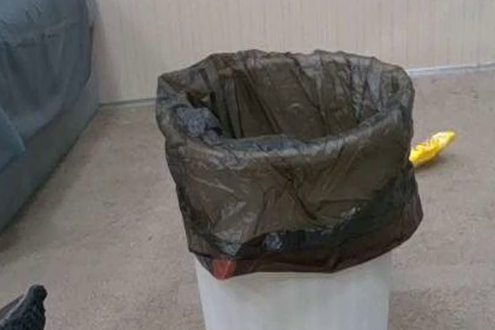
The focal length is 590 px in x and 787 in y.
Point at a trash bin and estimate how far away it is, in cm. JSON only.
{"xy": [285, 144], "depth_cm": 47.2}
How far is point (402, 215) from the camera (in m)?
0.53
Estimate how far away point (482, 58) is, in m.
1.51
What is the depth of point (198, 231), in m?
0.52
